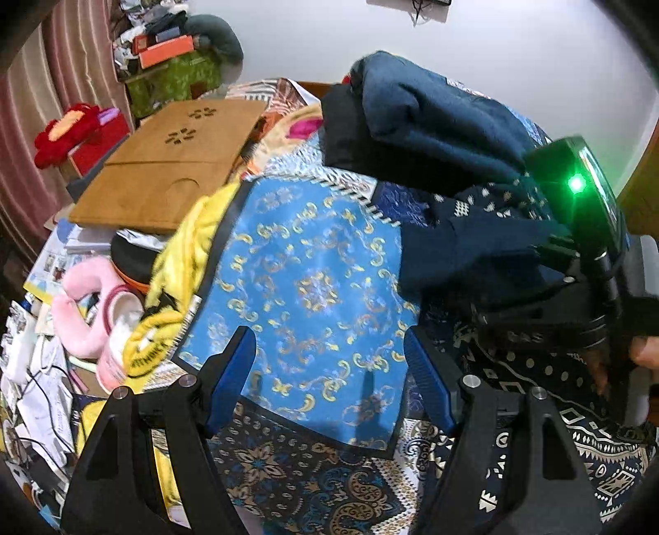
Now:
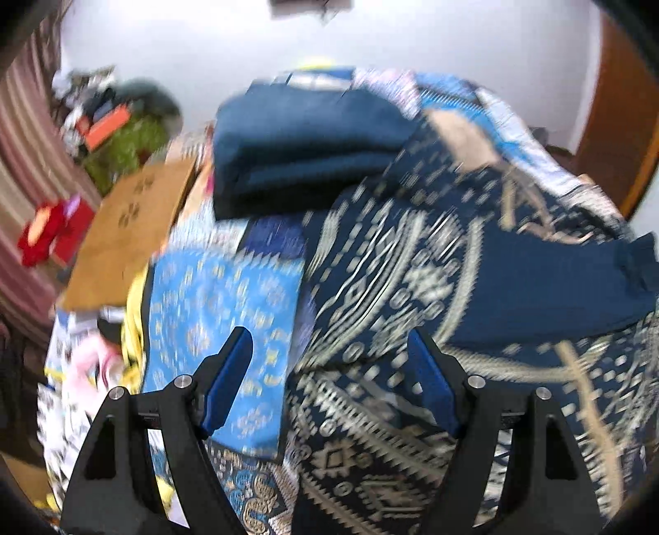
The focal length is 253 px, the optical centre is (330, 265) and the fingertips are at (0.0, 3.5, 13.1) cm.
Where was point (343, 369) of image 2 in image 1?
[483, 352]
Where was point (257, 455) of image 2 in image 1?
[365, 448]
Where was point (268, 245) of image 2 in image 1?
[394, 212]
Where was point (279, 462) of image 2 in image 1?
[387, 456]
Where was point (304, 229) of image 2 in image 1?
[435, 208]
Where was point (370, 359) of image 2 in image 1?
[506, 346]
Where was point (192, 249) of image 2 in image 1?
[314, 184]
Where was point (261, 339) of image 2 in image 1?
[394, 309]
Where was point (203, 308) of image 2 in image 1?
[332, 251]
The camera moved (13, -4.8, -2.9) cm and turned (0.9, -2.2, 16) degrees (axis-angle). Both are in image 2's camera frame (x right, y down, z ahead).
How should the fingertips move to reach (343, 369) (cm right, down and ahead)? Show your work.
Match in image 1: (483, 352)
Lens distortion: too large to triangulate
Estimated depth: about 19.1 cm
Right of the camera: about 1.1 cm
Down from the camera: about 8.3 cm
Offset = (right, down, depth) - fingertips = (1.1, 8.3, 19.1) - (0.0, 3.5, 13.1) = (1.1, 4.8, 6.0) cm
Between the fingers? no
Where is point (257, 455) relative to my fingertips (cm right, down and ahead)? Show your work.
Match in image 1: (365, 448)
Lens distortion: too large to triangulate
Estimated depth: about 17.0 cm
Right of the camera: about -6.4 cm
Down from the camera: about 16.7 cm
Offset = (right, down, depth) - fingertips = (-6.4, 16.7, 17.0) - (0.0, 3.5, 13.1) = (-6.4, 13.2, 3.9) cm
Between the fingers? no
